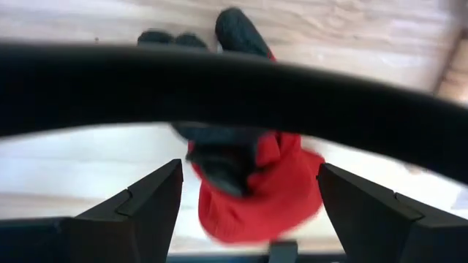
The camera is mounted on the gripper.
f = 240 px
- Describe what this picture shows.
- A blurry view from a gripper camera shows a soft-looking red and black item on a pale surface, with a dark curved band across the view and dark gripper jaws at the bottom.
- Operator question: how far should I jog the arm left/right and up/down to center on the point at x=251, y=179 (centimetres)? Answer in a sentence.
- Lining up the fingers on the point at x=251, y=179 means moving them 0.2 centimetres left and 0.4 centimetres down.
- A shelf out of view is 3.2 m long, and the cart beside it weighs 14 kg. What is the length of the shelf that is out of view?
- The shelf is 3.2 m long.
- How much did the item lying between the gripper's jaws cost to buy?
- The photo doesn't show what the item cost, so I can't tell.
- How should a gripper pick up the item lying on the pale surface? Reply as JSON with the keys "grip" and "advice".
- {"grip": "gentle pinch", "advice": "Close the jaws slowly on a raised part of the item, then lift it straight up."}
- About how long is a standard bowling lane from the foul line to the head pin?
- About 60 feet (18.3 m).
